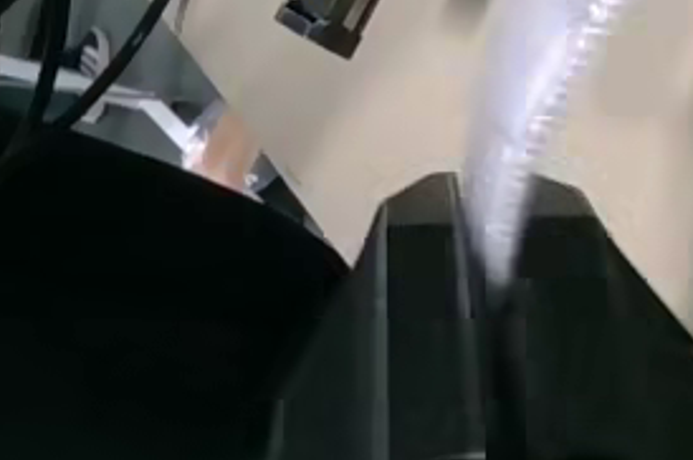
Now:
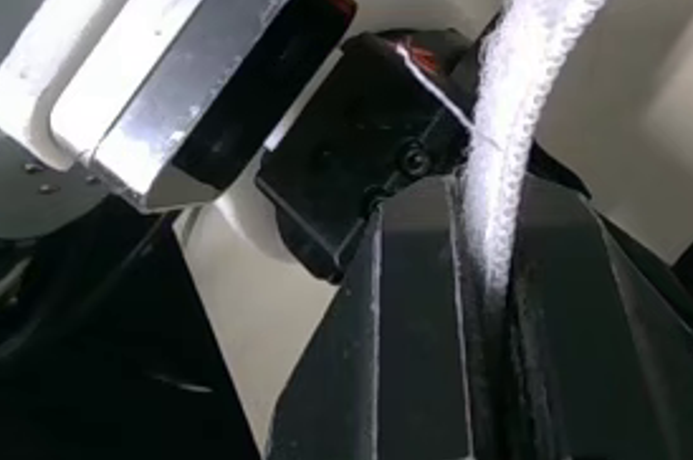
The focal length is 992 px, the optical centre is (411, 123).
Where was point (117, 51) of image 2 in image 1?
out of view
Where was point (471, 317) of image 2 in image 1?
on the gripper
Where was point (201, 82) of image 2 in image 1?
out of view
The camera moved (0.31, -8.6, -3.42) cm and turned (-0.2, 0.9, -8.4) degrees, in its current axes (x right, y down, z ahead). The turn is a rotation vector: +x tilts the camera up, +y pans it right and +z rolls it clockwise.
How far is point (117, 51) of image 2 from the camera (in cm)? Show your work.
Match in image 1: out of view, so can't triangulate
Estimated depth ~ 13.4 cm
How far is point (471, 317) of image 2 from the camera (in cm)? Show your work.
Match in image 1: it moves with the camera, so can't triangulate
Estimated depth ~ 7.2 cm
